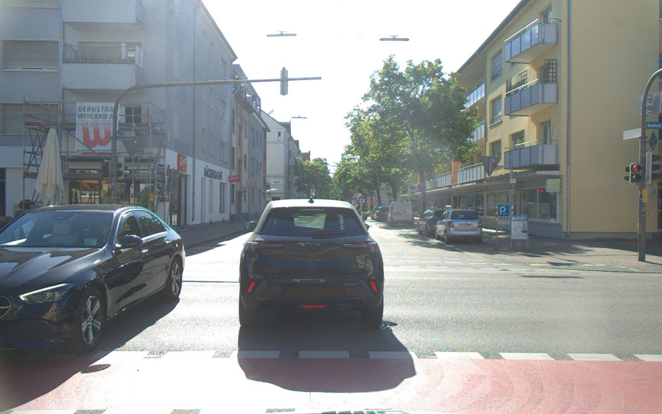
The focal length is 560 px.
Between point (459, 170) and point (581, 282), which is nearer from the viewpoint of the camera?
point (581, 282)

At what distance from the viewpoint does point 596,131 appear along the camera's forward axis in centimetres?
2622

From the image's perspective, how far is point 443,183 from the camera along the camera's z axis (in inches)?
2106

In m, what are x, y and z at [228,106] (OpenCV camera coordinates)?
(-8.07, -6.86, 41.44)

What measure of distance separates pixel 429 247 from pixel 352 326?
15.8 metres

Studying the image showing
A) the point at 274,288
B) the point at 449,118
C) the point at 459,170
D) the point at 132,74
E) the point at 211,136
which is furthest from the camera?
the point at 459,170

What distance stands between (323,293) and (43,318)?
113 inches

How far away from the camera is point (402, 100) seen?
3303 cm

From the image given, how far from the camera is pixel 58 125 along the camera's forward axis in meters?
26.1

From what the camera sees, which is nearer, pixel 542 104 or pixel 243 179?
pixel 542 104

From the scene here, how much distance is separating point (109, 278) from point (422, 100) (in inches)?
1066

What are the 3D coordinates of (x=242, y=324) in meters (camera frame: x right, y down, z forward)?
(-1.07, 1.31, 6.32)

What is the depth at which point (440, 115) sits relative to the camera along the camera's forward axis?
104 ft

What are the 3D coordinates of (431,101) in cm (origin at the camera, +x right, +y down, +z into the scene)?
(539, -548, 3147)

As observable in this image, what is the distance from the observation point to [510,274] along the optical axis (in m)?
12.4

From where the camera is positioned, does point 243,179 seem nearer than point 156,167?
No

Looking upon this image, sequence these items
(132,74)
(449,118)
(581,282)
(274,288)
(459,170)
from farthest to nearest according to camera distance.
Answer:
(459,170) → (449,118) → (132,74) → (581,282) → (274,288)

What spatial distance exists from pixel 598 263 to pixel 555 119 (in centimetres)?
1245

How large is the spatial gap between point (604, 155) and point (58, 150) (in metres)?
23.9

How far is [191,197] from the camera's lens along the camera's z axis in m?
30.5

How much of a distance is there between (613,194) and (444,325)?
2253cm

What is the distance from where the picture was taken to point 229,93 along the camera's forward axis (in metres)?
41.7

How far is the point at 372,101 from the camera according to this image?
121ft
